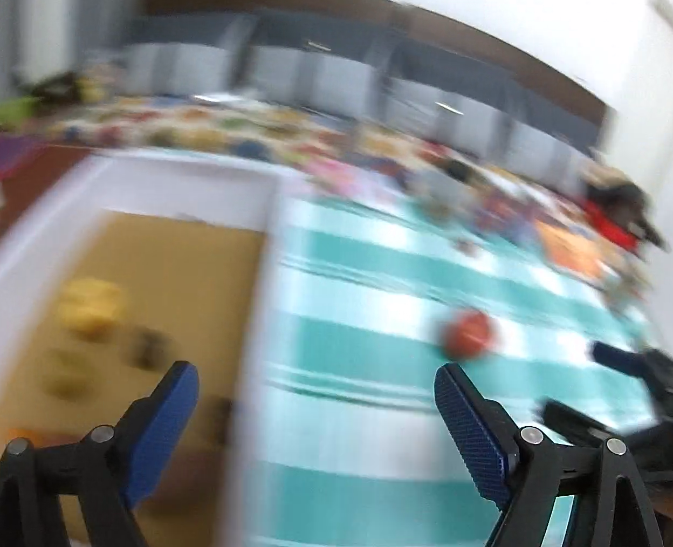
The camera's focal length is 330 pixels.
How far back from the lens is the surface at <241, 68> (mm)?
The surface at <241, 68> has a depth from the camera of 1190 millimeters.
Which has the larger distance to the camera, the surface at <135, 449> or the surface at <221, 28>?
Of the surface at <135, 449> and the surface at <221, 28>, the one farther from the camera is the surface at <221, 28>.
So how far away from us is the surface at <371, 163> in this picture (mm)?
The picture puts the surface at <371, 163> at a depth of 968 millimeters.
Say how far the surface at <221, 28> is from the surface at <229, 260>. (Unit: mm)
Measured point to point, the surface at <221, 28> and the surface at <229, 260> are 1274 millimeters apart.
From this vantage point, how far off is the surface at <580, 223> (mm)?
The distance between the lens and the surface at <580, 223> is 1163 millimeters.
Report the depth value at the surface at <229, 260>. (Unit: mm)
From the lens, the surface at <229, 260> is about 426 millimeters away.
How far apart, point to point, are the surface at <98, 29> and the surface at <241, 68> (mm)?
The distance from the surface at <98, 29> to the surface at <241, 68> is 846 millimeters.
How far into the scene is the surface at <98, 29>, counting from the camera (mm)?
The estimated depth of the surface at <98, 29> from the camera is 976 millimeters.
